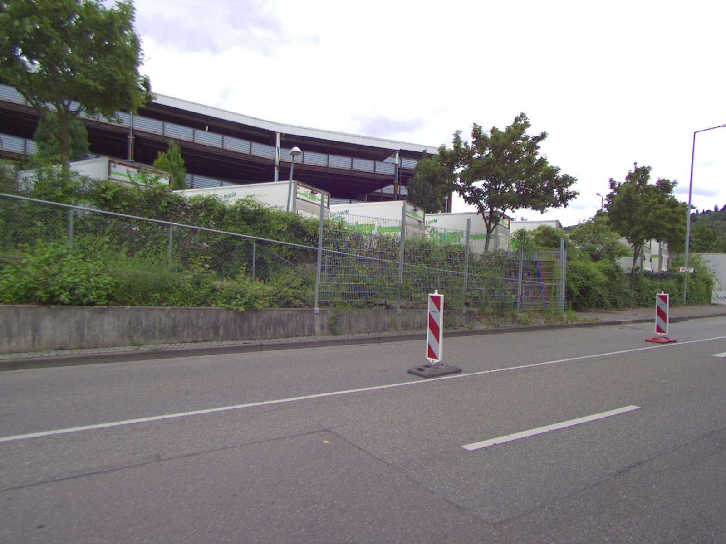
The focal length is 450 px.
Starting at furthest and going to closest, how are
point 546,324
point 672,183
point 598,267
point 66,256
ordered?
point 672,183 → point 598,267 → point 546,324 → point 66,256

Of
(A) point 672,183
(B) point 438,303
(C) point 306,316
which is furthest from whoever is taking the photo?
(A) point 672,183

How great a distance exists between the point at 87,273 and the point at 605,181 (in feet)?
97.4

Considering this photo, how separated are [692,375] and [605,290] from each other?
17.3 meters

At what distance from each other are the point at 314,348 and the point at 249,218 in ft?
18.0

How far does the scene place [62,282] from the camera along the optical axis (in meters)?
7.73

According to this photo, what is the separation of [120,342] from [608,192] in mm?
30054

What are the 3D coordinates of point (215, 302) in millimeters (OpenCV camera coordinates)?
(-3047, 599, 9111)

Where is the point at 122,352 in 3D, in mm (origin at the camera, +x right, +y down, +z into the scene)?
(-4159, 1340, 7612)

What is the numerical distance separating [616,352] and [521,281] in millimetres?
5522

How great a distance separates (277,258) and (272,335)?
4.16 m

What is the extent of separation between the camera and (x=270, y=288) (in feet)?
33.8

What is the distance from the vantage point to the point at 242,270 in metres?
10.3

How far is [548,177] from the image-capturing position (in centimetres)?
1759

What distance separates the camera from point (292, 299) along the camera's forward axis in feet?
33.6

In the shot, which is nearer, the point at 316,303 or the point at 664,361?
the point at 664,361

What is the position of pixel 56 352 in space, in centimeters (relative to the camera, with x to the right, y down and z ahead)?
(-492, 125, 703)

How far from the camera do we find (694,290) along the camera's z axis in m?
32.7

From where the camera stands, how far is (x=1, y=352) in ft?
22.4

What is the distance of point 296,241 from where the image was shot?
13538 millimetres

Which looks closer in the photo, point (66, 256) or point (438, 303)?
point (438, 303)

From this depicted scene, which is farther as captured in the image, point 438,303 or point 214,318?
point 214,318

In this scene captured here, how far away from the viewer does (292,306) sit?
10038 mm
